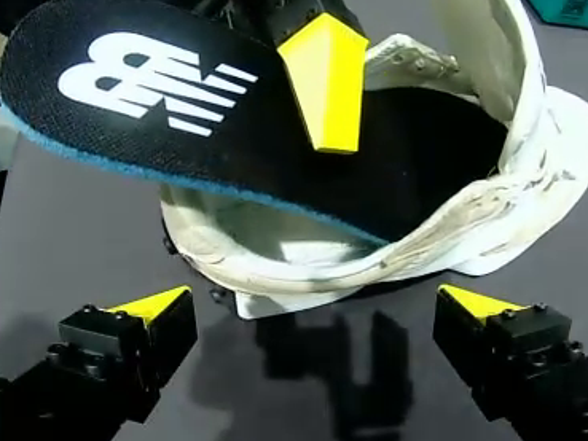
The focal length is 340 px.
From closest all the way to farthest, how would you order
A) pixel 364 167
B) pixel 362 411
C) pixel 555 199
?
pixel 364 167
pixel 555 199
pixel 362 411

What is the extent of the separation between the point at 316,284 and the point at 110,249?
18.0cm

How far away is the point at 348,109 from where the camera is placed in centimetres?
9.5

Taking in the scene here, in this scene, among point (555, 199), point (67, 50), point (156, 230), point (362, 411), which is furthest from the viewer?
point (156, 230)

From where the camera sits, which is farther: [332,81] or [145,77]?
[332,81]

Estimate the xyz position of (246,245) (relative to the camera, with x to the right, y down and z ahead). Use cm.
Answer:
(-1.9, 1.0, 13.3)

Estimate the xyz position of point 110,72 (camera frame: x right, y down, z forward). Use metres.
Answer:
(-0.040, -0.030, 0.060)

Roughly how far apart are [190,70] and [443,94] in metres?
0.130

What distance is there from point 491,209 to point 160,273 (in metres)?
0.206

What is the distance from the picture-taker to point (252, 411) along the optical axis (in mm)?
191

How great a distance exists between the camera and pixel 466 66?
0.128 meters

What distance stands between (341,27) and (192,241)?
3.57 inches

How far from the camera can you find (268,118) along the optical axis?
9.0 cm

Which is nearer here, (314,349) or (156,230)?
(314,349)

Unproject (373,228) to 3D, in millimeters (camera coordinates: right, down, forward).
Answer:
(27, 3, 113)

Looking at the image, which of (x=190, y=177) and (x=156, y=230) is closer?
(x=190, y=177)

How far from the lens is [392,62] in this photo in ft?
0.440

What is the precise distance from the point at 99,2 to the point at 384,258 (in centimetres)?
12.2

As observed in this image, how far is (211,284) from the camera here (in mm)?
218

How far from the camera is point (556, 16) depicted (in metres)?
0.239

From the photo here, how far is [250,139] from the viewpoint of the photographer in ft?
0.280

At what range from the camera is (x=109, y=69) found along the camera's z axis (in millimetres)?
60

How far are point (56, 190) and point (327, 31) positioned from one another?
0.286 m
